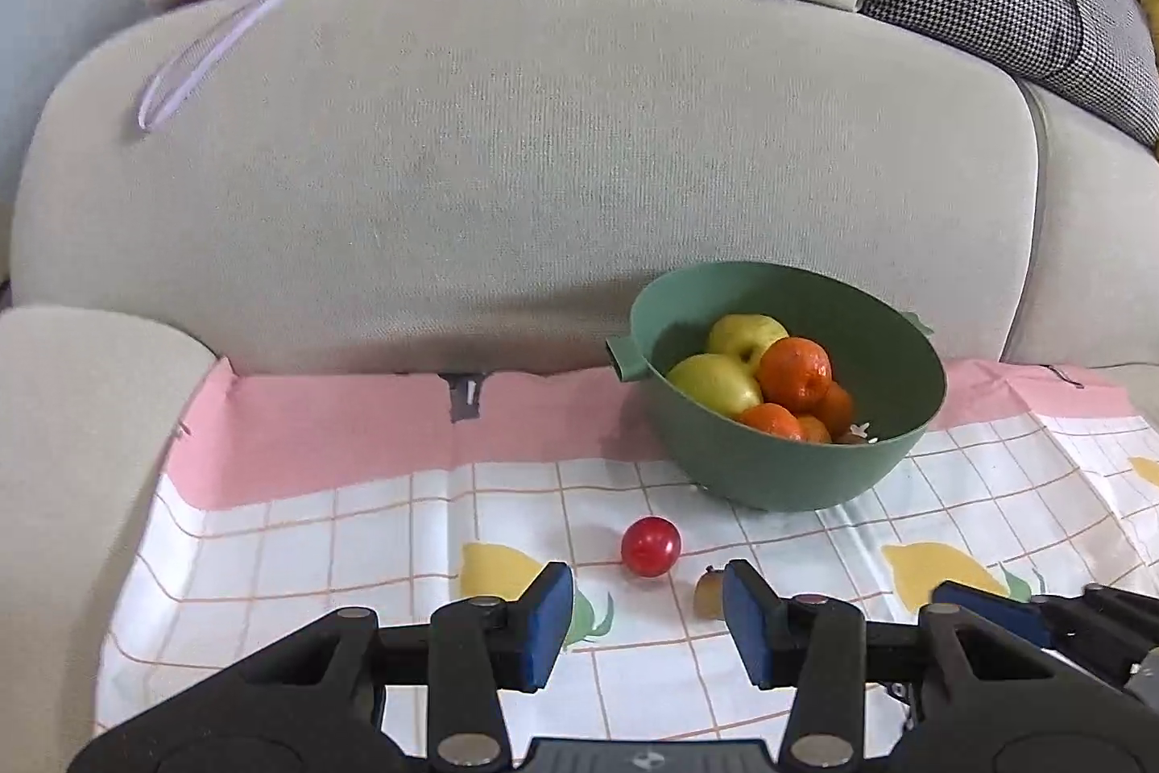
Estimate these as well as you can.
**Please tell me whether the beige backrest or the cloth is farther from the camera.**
The beige backrest.

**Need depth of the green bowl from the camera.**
29.2 centimetres.

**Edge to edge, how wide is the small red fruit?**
3.1 centimetres.

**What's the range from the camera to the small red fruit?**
29.8 centimetres.

